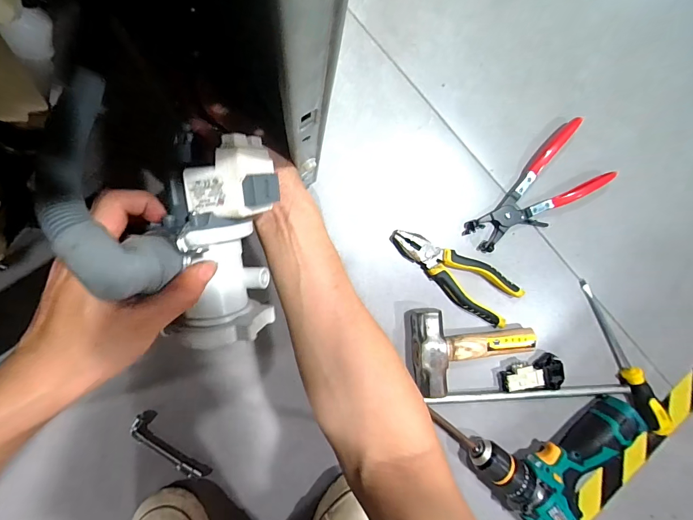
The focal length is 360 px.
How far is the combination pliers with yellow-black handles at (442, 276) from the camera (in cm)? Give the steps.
Opposite edges: (397, 230), (515, 297)
Real size across the line of sight ≈ 18.3 cm
Apparent size = √((515 − 397)² + (297 − 230)²) = 136 px
Distance = focal length × real size ÷ apparent size = 360 × 18.3 ÷ 136 = 48.4 cm
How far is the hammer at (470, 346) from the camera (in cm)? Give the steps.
Opposite edges: (404, 348), (535, 348)
Real size across the line of sight ≈ 17.5 cm
Apparent size = 535 − 404 = 131 px
Distance = focal length × real size ÷ apparent size = 360 × 17.5 ÷ 131 = 48.1 cm
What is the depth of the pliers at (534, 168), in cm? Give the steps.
Opposite edges: (582, 118), (477, 250)
Real size across the line of sight ≈ 23.1 cm
Apparent size = √((582 − 477)² + (250 − 118)²) = 169 px
Distance = focal length × real size ÷ apparent size = 360 × 23.1 ÷ 169 = 49.2 cm
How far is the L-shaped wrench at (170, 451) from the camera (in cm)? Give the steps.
Opposite edges: (137, 414), (199, 478)
Real size across the line of sight ≈ 11.2 cm
Apparent size = √((199 − 137)² + (478 − 414)²) = 89 px
Distance = focal length × real size ÷ apparent size = 360 × 11.2 ÷ 89 = 45.3 cm
